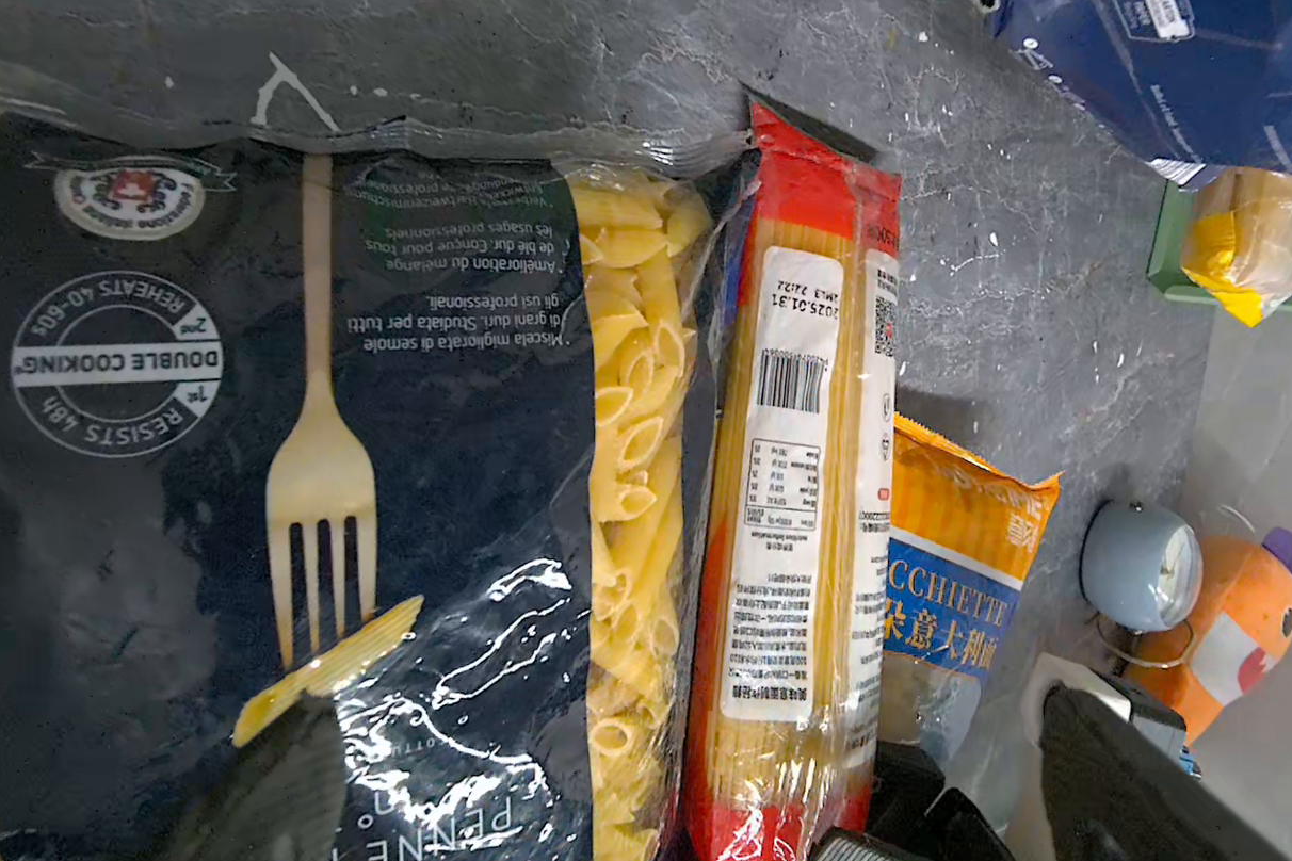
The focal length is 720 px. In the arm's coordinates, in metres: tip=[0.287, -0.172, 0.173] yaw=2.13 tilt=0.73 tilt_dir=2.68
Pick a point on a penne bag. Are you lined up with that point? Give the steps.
Penne bag: at (155, 403)
Where the gripper would land if lowered vertically: (480, 562)
Offset right in the picture ~ -0.052 m
Offset up in the picture ~ 0.036 m
Picture right, in the arm's axes = (cos(yaw), sin(yaw)) = (cos(2.13), sin(2.13)) = (-0.531, 0.848)
Picture up, in the arm's axes = (-sin(yaw), cos(yaw)) = (-0.848, -0.531)
Move = offset right * picture right + offset up * picture up = -0.052 * (-0.531, 0.848) + 0.036 * (-0.848, -0.531) = (-0.003, -0.063) m
Goal = tip + move = (0.287, -0.172) + (-0.003, -0.063) = (0.284, -0.235) m
Length of the move = sqrt((-0.003)**2 + (-0.063)**2) = 0.063 m
Lined up (within 0.02 m)? 0.063 >= 0.02, so no
